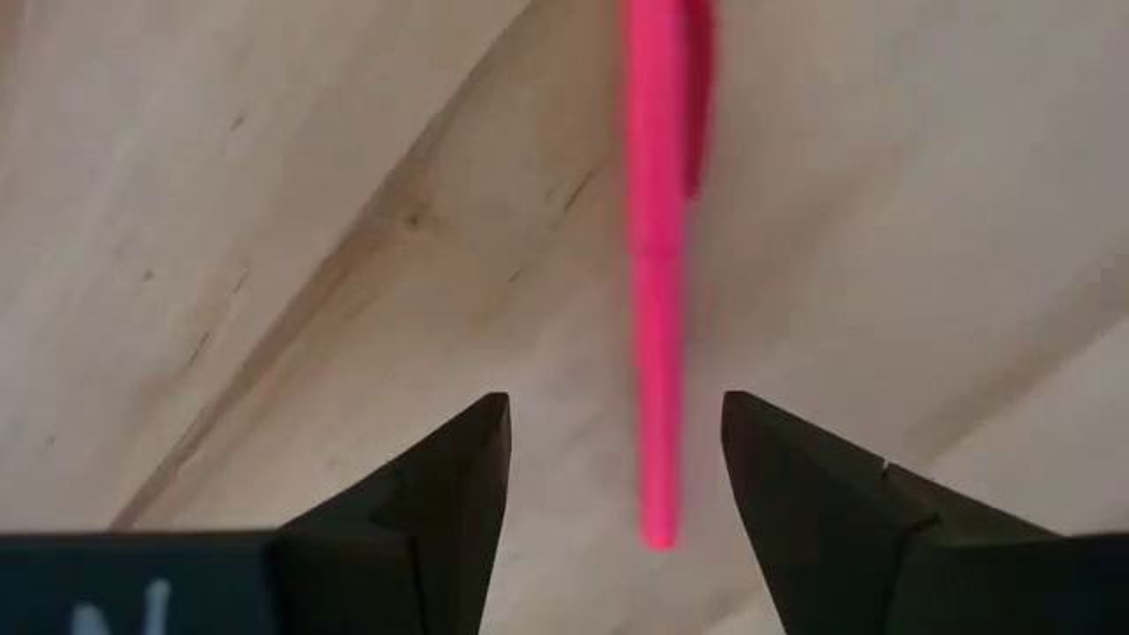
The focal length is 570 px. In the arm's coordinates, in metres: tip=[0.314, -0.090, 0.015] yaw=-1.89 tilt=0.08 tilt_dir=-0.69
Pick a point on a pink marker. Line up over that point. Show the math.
Pink marker: at (660, 164)
Where the gripper would land: (608, 373)
Gap right in the picture ≈ 0.008 m
Gap up in the picture ≈ 0.048 m
Picture right, in the arm's axes = (cos(yaw), sin(yaw)) = (cos(-1.89), sin(-1.89)) = (-0.314, -0.949)
Picture up, in the arm's axes = (-sin(yaw), cos(yaw)) = (0.949, -0.314)
Move = gap right × picture right + gap up × picture up = 0.008 × (-0.314, -0.949) + 0.048 × (0.949, -0.314) = (0.043, -0.023) m
Target = tip + move = (0.314, -0.090) + (0.043, -0.023) = (0.357, -0.113) m
Distance to move = √(0.043² + (-0.023)²) = 0.049 m
Lined up before the move (within 0.02 m)? 0.049 ≥ 0.02, so no
